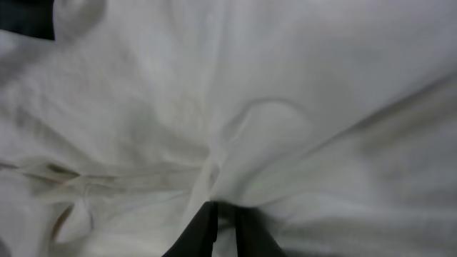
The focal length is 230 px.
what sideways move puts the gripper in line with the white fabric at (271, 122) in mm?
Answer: right: 19mm
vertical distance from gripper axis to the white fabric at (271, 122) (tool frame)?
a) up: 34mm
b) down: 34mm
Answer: a) up: 34mm
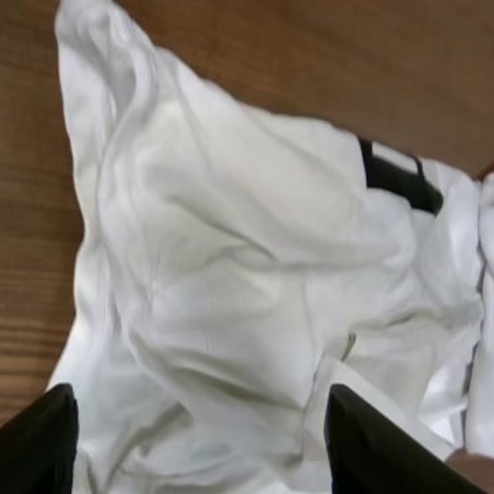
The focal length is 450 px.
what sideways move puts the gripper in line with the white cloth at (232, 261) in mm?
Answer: right: 13mm
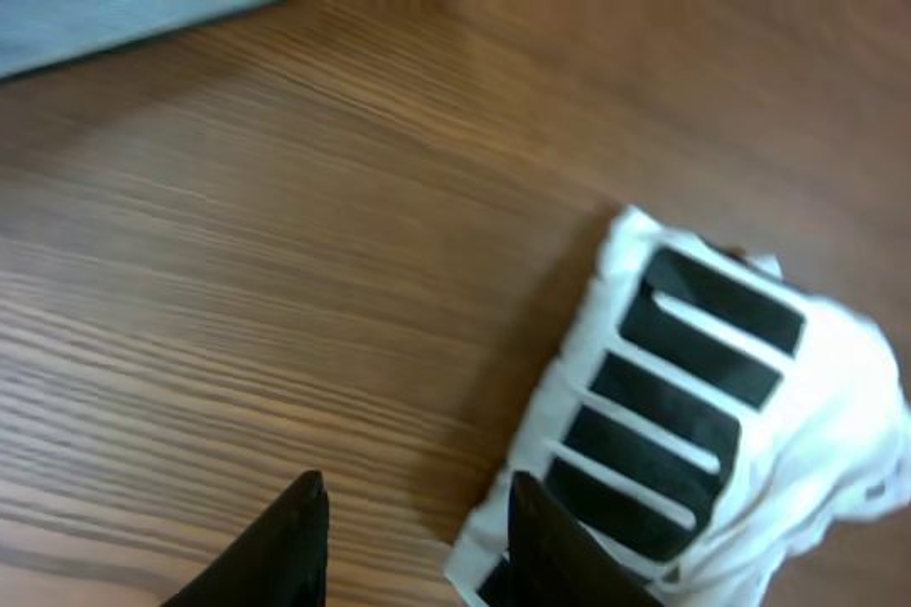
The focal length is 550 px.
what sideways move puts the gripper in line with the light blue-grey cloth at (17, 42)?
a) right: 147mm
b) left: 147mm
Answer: b) left: 147mm
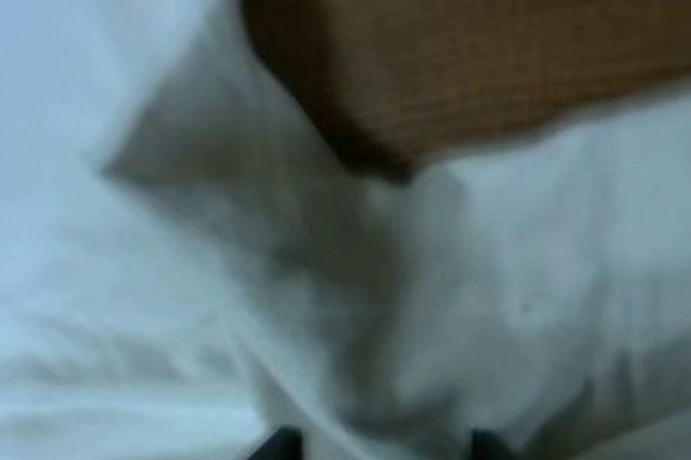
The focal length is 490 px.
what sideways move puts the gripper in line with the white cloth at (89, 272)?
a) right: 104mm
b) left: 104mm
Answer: b) left: 104mm
